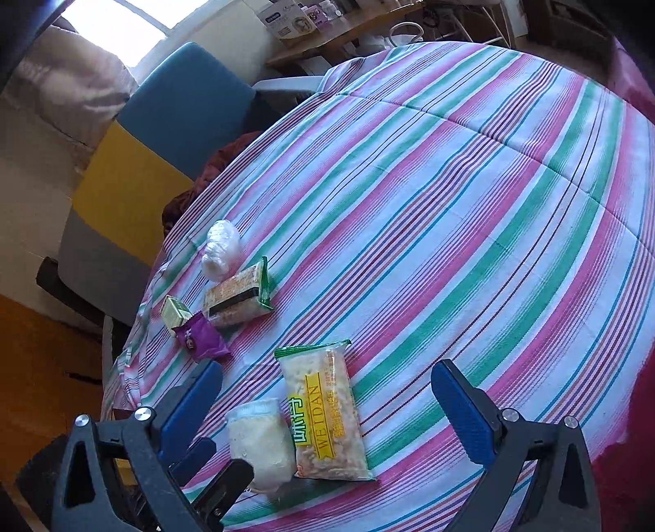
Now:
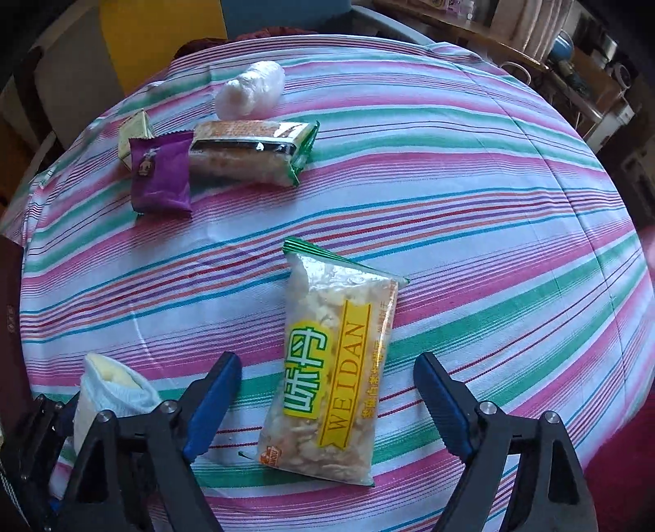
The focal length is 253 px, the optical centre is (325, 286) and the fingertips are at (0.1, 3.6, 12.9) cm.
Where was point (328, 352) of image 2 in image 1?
[304, 407]
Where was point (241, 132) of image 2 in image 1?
[228, 292]
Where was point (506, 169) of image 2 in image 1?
[410, 174]
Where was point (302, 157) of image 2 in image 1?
[265, 291]
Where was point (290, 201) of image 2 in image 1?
[275, 322]
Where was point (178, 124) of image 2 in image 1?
[195, 294]
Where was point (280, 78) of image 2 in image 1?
[230, 230]
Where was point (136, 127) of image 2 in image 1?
[171, 312]
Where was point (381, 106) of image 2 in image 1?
[300, 201]
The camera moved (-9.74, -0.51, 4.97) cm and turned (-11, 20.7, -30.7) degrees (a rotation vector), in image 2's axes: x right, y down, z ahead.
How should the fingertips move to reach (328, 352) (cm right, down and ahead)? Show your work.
Match in image 1: (304, 407)
Lens distortion: small
Without the rotation = (304, 407) rotated by (11, -20.7, 30.7) degrees = (160, 312)
Parallax in x = 160 − 328 = -168 px
Pixels from centre = 160 − 325 = -165 px
Depth = (focal length × move right − pixels from centre × move ahead) ÷ parallax = (253 × (-9.74) − (-165) × 4.97) ÷ (-168) = (-2464.22 − (-820.05)) ÷ (-168) = -1644.17 ÷ (-168) = 9.8 cm
Right of the camera = (x − centre x) × depth ÷ focal length = (328 − 325) × 9.8 ÷ 253 = 0.1 cm
Down from the camera = (y − centre y) × depth ÷ focal length = (352 − 286) × 9.8 ÷ 253 = 2.6 cm
From the fingertips = (right, down, depth) − fingertips = (0.1, 2.6, 9.8) − (0.1, 3.6, 12.9) = (0.0, -1.0, -3.1) cm
If I closed now, would that point be between the fingertips? maybe
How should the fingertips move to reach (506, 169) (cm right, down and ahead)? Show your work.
Match in image 1: (410, 174)
Lens distortion: too large to triangulate
Estimated depth ≈ 15.6 cm
Right of the camera ≈ 15.4 cm
Down from the camera ≈ -10.0 cm
From the fingertips = (right, down, depth) − fingertips = (15.4, -10.0, 15.6) − (0.1, 3.6, 12.9) = (15.3, -13.6, 2.7) cm
If I closed now, would that point be between the fingertips? no
